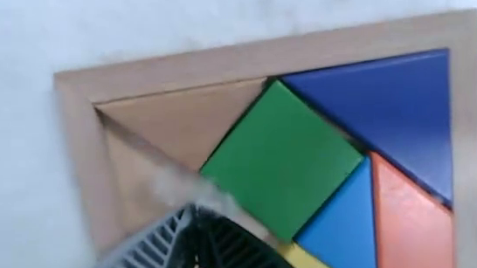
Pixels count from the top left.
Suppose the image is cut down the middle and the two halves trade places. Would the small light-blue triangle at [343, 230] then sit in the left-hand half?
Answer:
yes
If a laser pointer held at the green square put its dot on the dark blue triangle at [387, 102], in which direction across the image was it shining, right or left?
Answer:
right
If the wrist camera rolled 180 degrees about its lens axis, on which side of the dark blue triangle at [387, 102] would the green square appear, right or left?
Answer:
right
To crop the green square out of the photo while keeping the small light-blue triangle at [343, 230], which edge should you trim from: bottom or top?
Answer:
top
